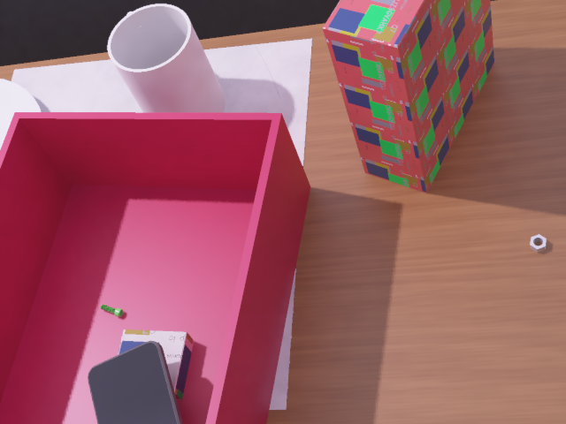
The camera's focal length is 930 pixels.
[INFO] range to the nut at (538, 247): 0.794 m
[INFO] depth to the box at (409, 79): 0.722 m
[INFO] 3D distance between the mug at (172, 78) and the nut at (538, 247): 0.368 m
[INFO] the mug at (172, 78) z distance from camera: 0.874 m
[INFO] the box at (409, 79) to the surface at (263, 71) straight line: 0.284 m
